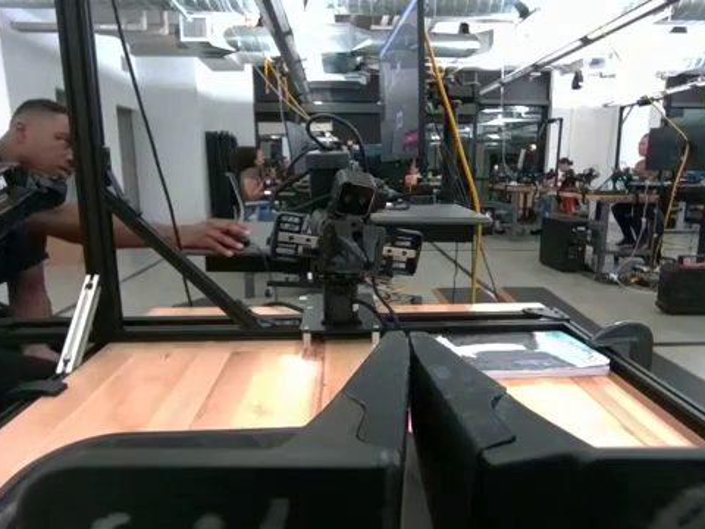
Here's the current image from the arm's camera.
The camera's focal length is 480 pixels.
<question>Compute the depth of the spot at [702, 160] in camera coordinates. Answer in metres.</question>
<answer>Close to 4.62 m.</answer>
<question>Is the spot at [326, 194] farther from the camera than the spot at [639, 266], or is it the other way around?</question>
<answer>My answer is the spot at [639, 266].</answer>
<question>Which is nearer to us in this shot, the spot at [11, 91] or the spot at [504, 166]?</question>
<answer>It looks like the spot at [11, 91] is nearer.</answer>
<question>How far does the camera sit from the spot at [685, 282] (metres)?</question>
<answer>I'd say 3.78 m.</answer>
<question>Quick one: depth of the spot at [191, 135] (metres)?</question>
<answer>It's 5.27 m away.</answer>
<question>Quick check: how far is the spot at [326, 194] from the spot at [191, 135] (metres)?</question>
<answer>Best guess: 5.11 m.</answer>
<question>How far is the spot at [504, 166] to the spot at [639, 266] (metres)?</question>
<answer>Looks like 1.90 m.</answer>
